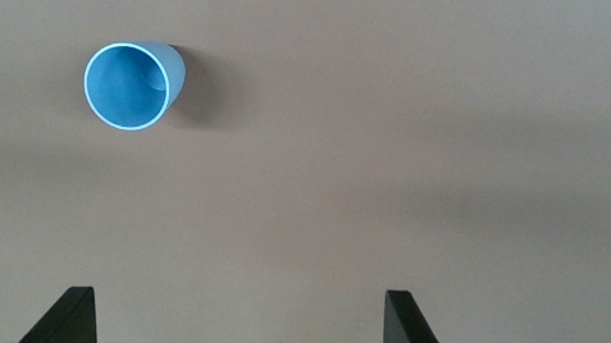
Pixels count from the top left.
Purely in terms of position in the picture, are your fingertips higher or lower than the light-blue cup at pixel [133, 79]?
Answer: The fingertips are lower in the picture.
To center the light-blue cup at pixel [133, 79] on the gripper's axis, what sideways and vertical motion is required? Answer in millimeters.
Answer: You'd move 136 millimeters to the left and 61 millimeters up.
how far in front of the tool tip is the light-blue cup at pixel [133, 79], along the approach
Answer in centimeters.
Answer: 36.7 centimeters along the approach axis.
